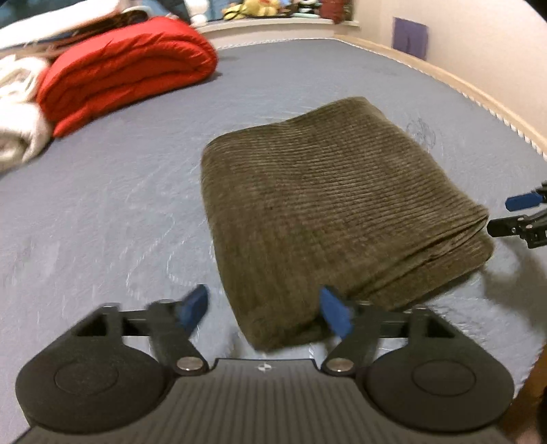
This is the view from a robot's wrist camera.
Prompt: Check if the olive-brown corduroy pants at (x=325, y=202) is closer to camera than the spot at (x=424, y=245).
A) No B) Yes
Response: A

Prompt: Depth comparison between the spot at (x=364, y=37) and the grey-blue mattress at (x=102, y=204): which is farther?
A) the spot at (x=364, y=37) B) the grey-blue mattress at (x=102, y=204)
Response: A

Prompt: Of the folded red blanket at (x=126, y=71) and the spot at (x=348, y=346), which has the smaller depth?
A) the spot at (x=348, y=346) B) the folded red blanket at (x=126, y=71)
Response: A

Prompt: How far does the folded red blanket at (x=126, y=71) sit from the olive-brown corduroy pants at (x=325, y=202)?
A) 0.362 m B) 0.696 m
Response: B

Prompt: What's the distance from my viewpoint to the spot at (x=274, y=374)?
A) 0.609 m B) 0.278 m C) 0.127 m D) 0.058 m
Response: D

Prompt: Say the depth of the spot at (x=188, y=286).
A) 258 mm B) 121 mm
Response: A

